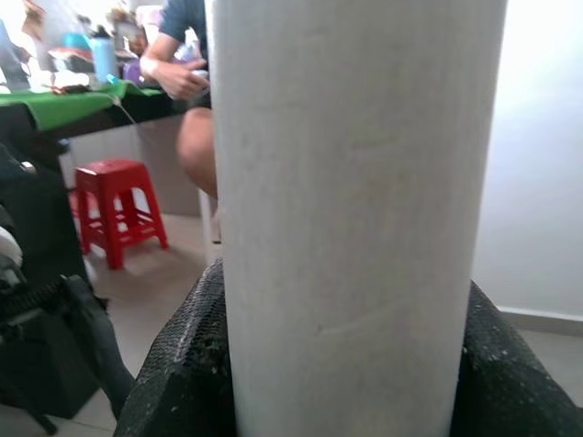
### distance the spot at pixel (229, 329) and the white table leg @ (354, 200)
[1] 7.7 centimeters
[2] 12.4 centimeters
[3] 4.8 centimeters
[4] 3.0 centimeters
4

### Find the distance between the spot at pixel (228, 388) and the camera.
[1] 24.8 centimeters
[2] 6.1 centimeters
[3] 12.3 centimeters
2

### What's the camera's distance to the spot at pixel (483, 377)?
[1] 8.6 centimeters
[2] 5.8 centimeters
2

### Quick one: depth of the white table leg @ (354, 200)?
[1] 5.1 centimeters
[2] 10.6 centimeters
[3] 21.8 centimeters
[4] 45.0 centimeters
1

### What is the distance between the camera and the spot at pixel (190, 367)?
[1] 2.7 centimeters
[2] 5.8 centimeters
2

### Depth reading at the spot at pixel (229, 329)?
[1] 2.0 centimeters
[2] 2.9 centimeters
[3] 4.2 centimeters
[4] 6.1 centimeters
4

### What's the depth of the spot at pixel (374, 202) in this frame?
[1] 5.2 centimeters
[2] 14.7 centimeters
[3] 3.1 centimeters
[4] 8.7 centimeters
1

